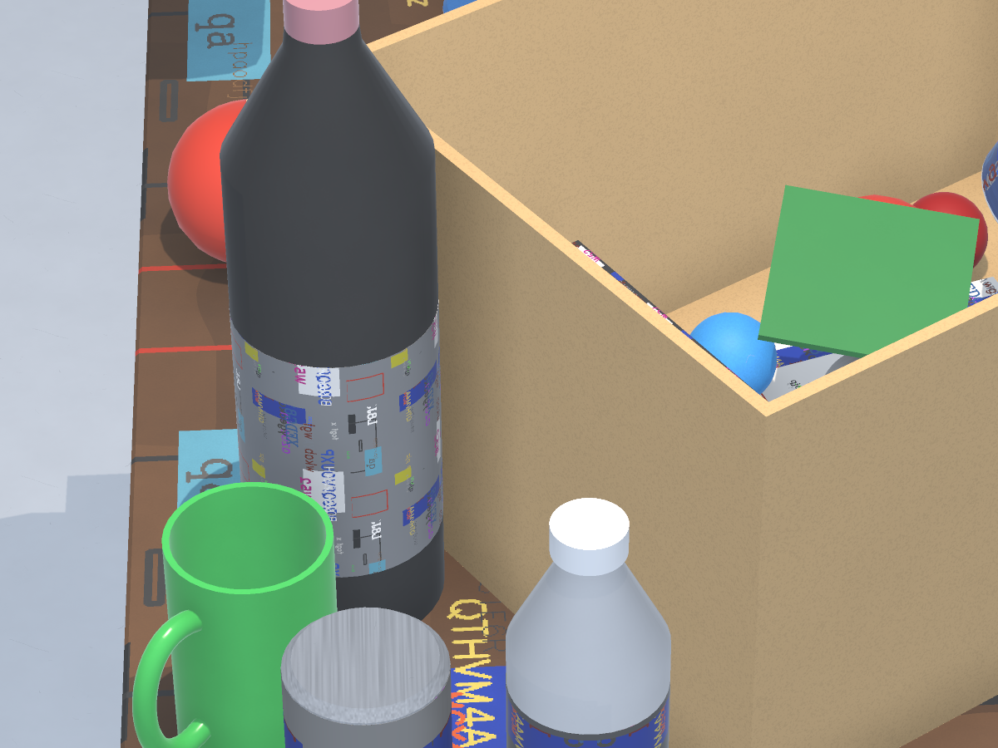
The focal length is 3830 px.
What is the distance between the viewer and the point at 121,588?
294.5cm

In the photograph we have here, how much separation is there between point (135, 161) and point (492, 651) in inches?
69.86

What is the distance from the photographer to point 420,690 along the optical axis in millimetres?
1475

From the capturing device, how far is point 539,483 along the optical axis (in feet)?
5.325

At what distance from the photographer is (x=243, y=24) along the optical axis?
206.2cm

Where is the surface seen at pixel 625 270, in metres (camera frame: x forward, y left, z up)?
(1.819, -0.060, 0.049)

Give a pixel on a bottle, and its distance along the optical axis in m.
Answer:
(588, 643), 1.446 m

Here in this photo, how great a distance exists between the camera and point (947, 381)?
4.944 ft

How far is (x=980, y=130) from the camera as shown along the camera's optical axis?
1928mm

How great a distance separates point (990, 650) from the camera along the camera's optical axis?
1.626 metres

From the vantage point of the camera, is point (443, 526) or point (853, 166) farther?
point (853, 166)

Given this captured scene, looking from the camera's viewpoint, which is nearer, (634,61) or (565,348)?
(565,348)

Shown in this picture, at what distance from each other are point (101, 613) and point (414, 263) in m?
1.400

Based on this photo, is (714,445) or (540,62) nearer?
(714,445)

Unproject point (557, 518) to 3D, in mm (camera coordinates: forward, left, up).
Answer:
(1441, -22, -54)

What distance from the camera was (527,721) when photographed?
1.472 m

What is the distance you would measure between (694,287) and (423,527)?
260 millimetres

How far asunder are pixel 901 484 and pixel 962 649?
119 mm
